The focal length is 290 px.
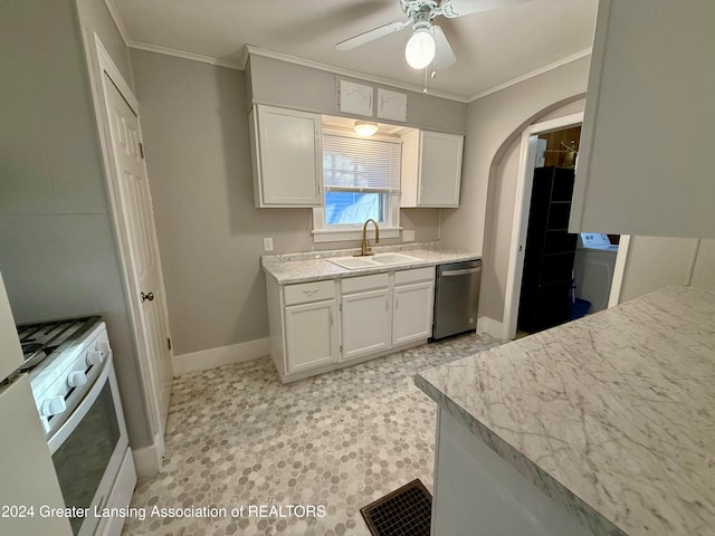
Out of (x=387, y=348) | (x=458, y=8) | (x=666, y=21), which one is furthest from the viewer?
(x=387, y=348)

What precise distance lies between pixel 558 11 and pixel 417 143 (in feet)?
4.31

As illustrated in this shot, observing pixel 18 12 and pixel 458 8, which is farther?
pixel 458 8

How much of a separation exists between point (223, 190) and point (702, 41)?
8.35ft

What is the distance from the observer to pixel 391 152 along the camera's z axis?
3027mm

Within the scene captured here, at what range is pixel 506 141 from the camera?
273 centimetres

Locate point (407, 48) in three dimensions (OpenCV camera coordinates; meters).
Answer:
(0.25, -1.11, 1.44)

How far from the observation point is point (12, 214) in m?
1.13

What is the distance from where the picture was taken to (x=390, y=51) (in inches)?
81.3

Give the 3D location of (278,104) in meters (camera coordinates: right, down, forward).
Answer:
(-0.60, -1.24, 2.16)

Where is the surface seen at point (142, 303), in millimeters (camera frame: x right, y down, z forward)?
(-1169, 191, 1549)

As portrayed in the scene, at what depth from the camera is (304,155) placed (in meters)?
2.31

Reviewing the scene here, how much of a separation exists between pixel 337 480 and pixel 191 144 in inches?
98.2

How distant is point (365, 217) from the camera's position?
10.1 ft

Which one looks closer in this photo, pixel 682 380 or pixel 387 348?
pixel 682 380

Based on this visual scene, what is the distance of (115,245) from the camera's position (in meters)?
1.27

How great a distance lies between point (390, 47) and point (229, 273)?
7.05 ft

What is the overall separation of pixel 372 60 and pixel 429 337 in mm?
2521

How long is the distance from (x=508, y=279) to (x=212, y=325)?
289cm

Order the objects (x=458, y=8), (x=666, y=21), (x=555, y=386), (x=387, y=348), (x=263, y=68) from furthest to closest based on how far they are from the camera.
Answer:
(x=387, y=348) → (x=263, y=68) → (x=458, y=8) → (x=555, y=386) → (x=666, y=21)

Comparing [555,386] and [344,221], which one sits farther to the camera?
[344,221]

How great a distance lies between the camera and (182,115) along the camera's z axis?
2160 millimetres

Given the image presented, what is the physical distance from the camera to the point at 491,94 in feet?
9.08
